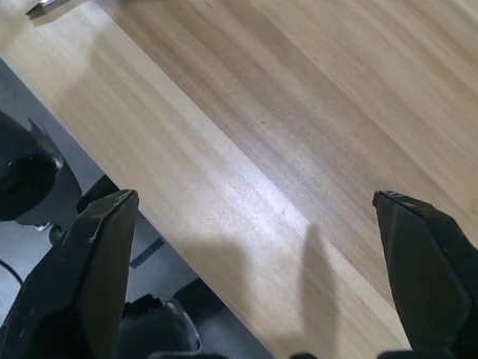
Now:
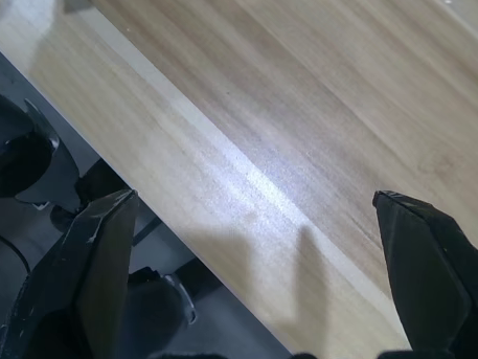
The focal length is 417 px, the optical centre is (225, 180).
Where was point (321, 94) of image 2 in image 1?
[365, 127]
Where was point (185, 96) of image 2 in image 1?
[216, 125]
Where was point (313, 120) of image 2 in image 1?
[356, 155]
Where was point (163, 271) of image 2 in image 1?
[165, 298]
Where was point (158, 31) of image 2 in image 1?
[187, 54]
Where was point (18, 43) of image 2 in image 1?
[33, 63]
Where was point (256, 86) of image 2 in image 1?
[294, 116]
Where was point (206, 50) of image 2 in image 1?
[239, 76]
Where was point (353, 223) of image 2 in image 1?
hidden
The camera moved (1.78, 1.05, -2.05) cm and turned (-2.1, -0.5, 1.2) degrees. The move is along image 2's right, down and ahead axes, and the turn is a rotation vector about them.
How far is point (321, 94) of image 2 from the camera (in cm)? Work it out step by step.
Same point in image 1: (365, 127)
Lens distortion: small
With the camera's turn undone = (365, 127) rotated by (2.1, 0.5, -1.2) degrees = (369, 108)
Shift in x = 369 - 321 = 48 px
Pixels from centre = 369 - 225 = 144 px
Depth = (focal length * move right - pixels from centre * move ahead) / shift = (417 * 1.78 - 144 * (-2.05)) / 48 = (742.26 - (-295.2)) / 48 = 1037.46 / 48 = 21.6 cm
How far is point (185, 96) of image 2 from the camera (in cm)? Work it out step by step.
Same point in image 1: (216, 125)
Lens distortion: small
With the camera's turn undone = (216, 125) rotated by (2.1, 0.5, -1.2) degrees = (218, 110)
Shift in x = 218 - 185 = 33 px
Pixels from centre = 218 - 225 = -7 px
Depth = (focal length * move right - pixels from centre * move ahead) / shift = (417 * 1.78 - (-7) * (-2.05)) / 33 = (742.26 - 14.35) / 33 = 727.91 / 33 = 22.1 cm
